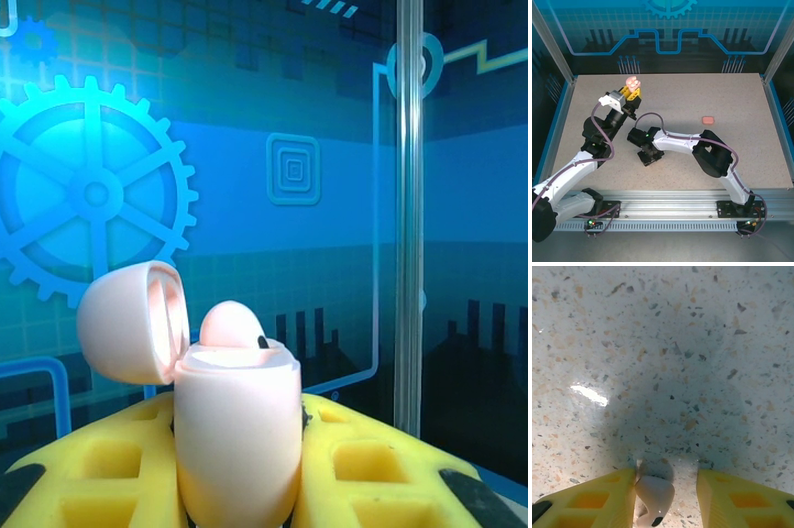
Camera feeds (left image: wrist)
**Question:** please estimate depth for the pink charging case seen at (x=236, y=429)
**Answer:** The pink charging case seen at (x=236, y=429) sits about 6.0cm away.

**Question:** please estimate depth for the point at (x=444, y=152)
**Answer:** The point at (x=444, y=152) sits about 82.0cm away.

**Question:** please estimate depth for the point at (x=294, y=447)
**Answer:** The point at (x=294, y=447) sits about 6.9cm away.

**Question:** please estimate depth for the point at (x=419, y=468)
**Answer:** The point at (x=419, y=468) sits about 6.4cm away.

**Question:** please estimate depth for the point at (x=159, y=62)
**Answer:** The point at (x=159, y=62) sits about 57.1cm away.

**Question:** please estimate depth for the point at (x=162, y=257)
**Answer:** The point at (x=162, y=257) sits about 58.9cm away.

